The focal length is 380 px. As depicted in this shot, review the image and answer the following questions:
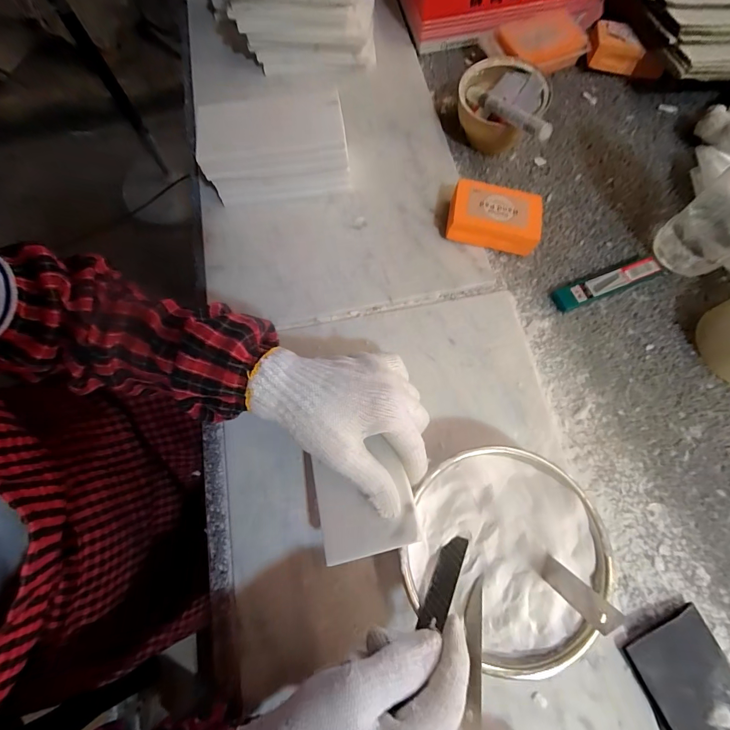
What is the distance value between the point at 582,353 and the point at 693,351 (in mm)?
109

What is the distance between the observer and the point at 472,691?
0.780ft

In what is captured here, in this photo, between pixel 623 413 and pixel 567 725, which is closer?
pixel 567 725

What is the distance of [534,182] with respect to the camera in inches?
17.43

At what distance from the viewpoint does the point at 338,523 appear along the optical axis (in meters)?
0.287

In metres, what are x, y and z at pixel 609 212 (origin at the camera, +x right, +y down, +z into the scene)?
(0.278, -0.173, 0.430)

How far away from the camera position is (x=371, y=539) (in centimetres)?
27.4

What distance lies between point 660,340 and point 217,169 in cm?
48.5

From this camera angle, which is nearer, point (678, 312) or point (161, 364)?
point (161, 364)

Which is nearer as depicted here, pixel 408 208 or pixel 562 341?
pixel 562 341

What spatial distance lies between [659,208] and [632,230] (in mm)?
48

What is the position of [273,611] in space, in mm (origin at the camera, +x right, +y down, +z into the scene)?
(-74, 199, 305)

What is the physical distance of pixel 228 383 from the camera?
0.261 meters

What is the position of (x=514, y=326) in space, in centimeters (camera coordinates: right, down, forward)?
(15.3, -3.9, 38.6)

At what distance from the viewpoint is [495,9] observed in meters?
0.481

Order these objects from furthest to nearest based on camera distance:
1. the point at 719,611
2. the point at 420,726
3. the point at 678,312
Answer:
the point at 678,312 → the point at 719,611 → the point at 420,726

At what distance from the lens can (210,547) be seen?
34.1cm

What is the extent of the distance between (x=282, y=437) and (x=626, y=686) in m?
0.334

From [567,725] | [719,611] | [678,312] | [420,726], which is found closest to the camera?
[420,726]

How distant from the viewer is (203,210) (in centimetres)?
43.9

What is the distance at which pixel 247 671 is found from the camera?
29.5 centimetres

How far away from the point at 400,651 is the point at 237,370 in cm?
20.4

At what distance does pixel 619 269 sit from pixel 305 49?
462 millimetres
